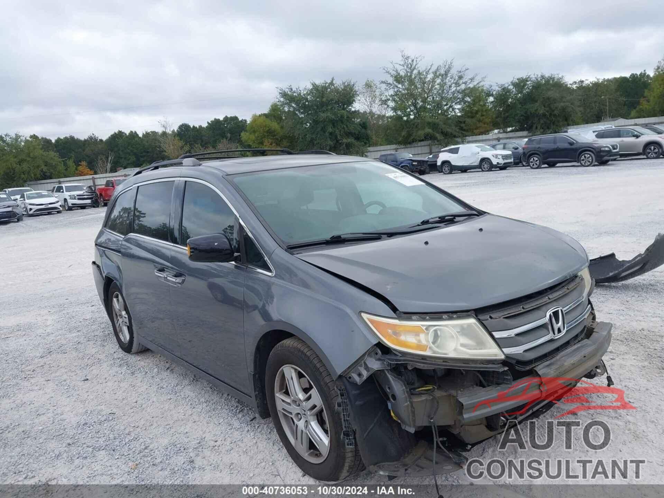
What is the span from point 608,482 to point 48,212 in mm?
34231

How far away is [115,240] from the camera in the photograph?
5.13m

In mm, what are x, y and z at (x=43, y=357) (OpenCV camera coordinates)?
(-2929, 1099, 5414)

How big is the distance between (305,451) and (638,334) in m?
3.16

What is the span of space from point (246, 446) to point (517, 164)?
3149 cm

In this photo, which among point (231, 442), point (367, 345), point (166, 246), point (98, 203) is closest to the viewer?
point (367, 345)

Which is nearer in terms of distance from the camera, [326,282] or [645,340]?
[326,282]

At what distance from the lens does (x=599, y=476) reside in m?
2.82

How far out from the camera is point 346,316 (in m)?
2.58

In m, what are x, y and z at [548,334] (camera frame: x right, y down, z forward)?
(1.08, 0.43, 2.65)

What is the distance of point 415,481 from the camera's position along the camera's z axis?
2.91 meters

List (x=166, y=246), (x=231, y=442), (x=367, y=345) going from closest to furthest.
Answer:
1. (x=367, y=345)
2. (x=231, y=442)
3. (x=166, y=246)

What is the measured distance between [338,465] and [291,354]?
603mm

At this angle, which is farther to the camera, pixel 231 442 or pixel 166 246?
pixel 166 246

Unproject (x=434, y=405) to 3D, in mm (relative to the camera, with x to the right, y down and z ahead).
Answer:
(464, 707, 2418)

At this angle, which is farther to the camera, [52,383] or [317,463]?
[52,383]

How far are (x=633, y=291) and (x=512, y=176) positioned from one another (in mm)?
19739

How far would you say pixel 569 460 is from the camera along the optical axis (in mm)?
2971

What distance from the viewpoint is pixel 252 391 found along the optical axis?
3.28 m

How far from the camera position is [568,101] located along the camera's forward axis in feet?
160

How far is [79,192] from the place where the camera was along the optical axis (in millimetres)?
33781

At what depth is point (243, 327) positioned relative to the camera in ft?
10.6

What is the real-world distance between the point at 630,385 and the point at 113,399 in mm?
3872
